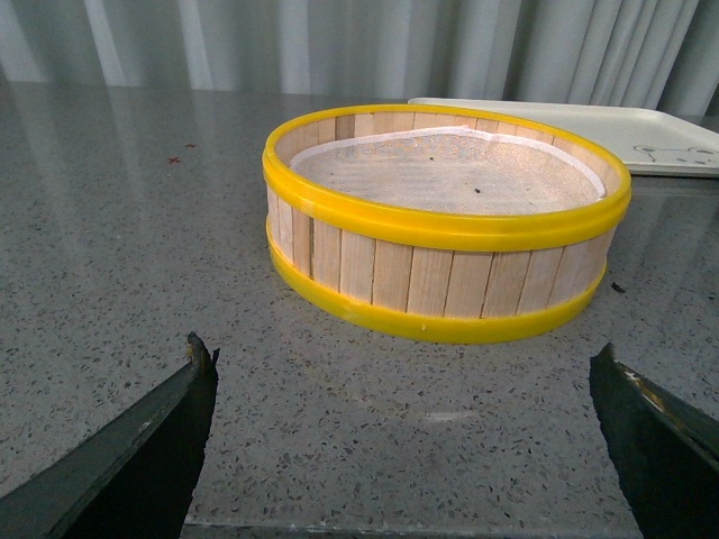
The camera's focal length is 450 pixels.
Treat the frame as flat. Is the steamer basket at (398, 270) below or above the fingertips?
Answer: above
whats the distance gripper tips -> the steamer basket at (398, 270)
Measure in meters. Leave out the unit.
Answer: 0.109
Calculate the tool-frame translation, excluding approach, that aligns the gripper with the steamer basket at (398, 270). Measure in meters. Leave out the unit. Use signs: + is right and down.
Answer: (0.009, 0.032)
